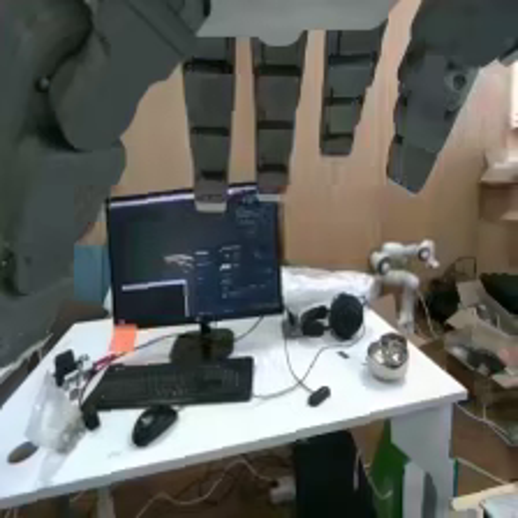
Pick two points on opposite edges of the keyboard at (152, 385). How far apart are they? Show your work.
Physical span ≈ 44.0 cm
Opposite edges: (92, 389), (251, 379)
Span in pixels = √((251 − 92)² + (389 − 379)²) = 159 px
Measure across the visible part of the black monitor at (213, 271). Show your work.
Physical span ≈ 53.1 cm
Opposite edges: (111, 278), (279, 267)
Span in pixels = √((279 − 111)² + (278 − 267)²) = 168 px
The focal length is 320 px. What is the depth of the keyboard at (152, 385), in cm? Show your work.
Distance from the camera = focal length × physical span / span in pixels = 320 × 44.0 / 159 = 88.6 cm
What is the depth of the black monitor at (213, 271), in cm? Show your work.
Distance from the camera = focal length × physical span / span in pixels = 320 × 53.1 / 168 = 101.1 cm
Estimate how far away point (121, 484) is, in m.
1.553
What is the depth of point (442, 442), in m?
0.807
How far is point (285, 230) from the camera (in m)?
2.608
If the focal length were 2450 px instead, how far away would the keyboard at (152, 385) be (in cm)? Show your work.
Distance from the camera = focal length × physical span / span in pixels = 2450 × 44.0 / 159 = 678.0 cm
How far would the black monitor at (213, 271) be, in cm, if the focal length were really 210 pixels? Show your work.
Distance from the camera = focal length × physical span / span in pixels = 210 × 53.1 / 168 = 66.4 cm
